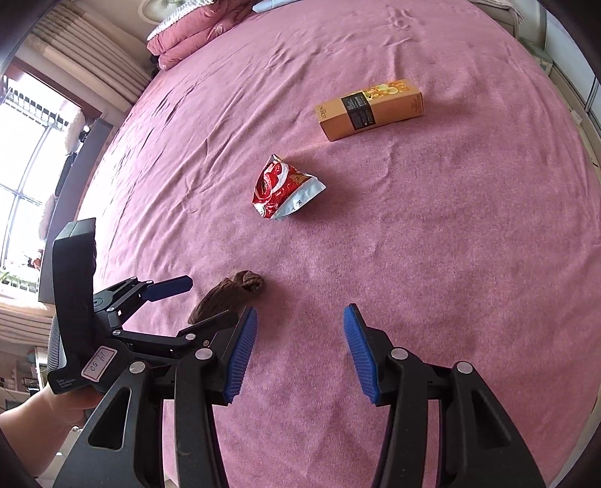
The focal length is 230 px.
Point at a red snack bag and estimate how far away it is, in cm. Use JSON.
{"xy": [282, 190], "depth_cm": 23.1}
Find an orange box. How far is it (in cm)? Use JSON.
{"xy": [391, 102], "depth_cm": 19.9}
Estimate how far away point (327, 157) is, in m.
0.251
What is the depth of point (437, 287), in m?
0.170
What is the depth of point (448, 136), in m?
0.194
